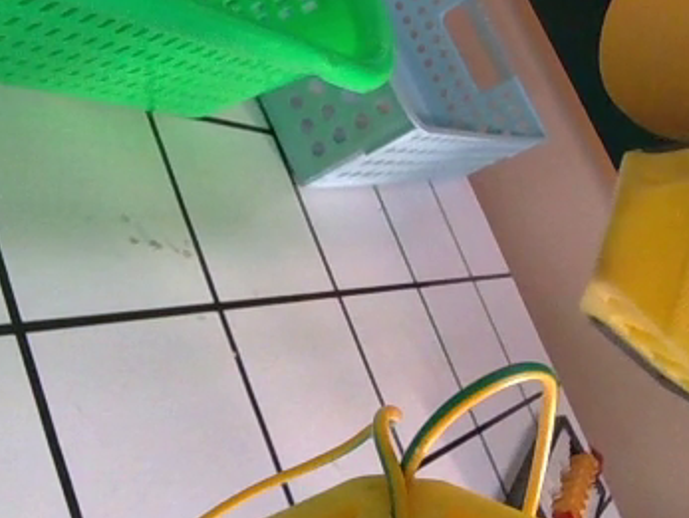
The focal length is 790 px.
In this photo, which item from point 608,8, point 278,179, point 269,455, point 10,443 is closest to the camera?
point 10,443

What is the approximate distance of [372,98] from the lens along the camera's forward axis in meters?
0.404

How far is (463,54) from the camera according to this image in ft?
2.185

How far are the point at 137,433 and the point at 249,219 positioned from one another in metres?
0.141

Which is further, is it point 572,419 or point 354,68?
point 572,419

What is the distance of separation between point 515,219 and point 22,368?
0.568m

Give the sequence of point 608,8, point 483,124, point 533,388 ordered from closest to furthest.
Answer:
point 533,388, point 483,124, point 608,8

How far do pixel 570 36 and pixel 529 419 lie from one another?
0.369 m

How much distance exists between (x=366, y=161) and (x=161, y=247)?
14.4 cm

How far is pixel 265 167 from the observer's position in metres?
0.424

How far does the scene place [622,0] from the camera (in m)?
0.700

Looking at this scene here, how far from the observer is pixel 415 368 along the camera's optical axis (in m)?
0.462

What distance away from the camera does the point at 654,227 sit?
4.87 inches

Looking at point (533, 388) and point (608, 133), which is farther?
point (608, 133)

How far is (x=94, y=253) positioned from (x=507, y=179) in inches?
20.70

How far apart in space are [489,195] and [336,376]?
1.357ft

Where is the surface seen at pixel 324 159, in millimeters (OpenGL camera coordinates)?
(-10, 55, -431)

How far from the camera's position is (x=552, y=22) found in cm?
73.2

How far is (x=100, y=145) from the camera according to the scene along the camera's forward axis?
0.326 metres

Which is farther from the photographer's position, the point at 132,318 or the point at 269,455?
the point at 269,455

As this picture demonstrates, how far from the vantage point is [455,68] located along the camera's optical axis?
66.8 cm

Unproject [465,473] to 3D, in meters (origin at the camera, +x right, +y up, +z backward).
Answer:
(0.071, -0.124, -0.457)

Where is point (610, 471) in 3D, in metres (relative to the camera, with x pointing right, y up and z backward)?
(0.240, -0.192, -0.703)
